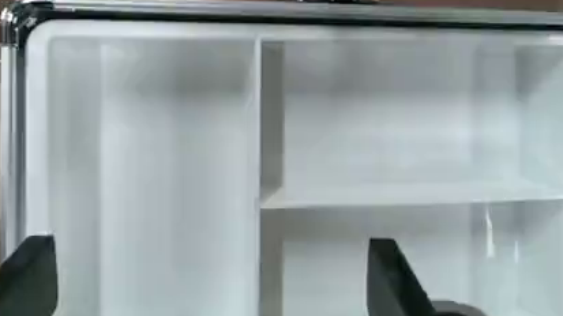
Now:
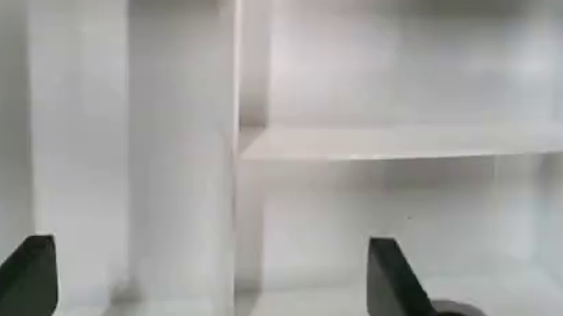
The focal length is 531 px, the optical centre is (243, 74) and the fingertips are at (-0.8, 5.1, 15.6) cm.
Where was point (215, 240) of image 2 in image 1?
[243, 280]
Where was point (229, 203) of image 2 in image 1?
[255, 246]
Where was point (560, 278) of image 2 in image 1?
[539, 313]
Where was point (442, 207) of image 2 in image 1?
[434, 254]
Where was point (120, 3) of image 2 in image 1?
[172, 92]
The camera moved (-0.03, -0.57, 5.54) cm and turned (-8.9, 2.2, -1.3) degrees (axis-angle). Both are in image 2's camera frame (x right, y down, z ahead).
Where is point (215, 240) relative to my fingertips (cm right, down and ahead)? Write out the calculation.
Same point in image 1: (243, 280)
Lens distortion: small
Corrected for the turn = (243, 280) rotated by (8.9, -2.2, 1.3) degrees = (219, 190)
Shift in y = 190 - 240 = -50 px
Pixels from centre = 190 - 74 = 116 px
Depth = (focal length * move down - pixels from centre * move ahead) / shift = (531 * (-0.57) - 116 * 5.54) / (-50) = (-302.67 - 642.64) / (-50) = -945.31 / (-50) = 18.9 cm
Right of the camera = (x - centre x) * depth / focal length = (215 - 243) * 18.9 / 531 = -1.0 cm
Down from the camera = (y - centre y) * depth / focal length = (240 - 74) * 18.9 / 531 = 5.9 cm
From the fingertips = (right, down, depth) - fingertips = (-1.0, 5.9, 18.9) - (-0.8, 5.1, 15.6) = (-0.2, 0.8, 3.3) cm
Would closing now pinch that exact spot? no
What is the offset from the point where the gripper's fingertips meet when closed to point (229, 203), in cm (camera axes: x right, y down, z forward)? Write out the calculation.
Same point in image 1: (255, 246)
Lens distortion: small
Corrected for the turn = (255, 246) rotated by (8.9, -2.2, 1.3) degrees = (232, 159)
Shift in y = 159 - 203 = -44 px
Pixels from centre = 159 - 74 = 85 px
Depth = (focal length * move down - pixels from centre * move ahead) / shift = (531 * (-0.57) - 85 * 5.54) / (-44) = (-302.67 - 470.9) / (-44) = -773.57 / (-44) = 17.6 cm
Right of the camera = (x - centre x) * depth / focal length = (229 - 243) * 17.6 / 531 = -0.5 cm
Down from the camera = (y - centre y) * depth / focal length = (203 - 74) * 17.6 / 531 = 4.3 cm
From the fingertips = (right, down, depth) - fingertips = (-0.5, 4.3, 17.6) - (-0.8, 5.1, 15.6) = (0.3, -0.8, 2.0) cm
Would closing now pinch that exact spot? no
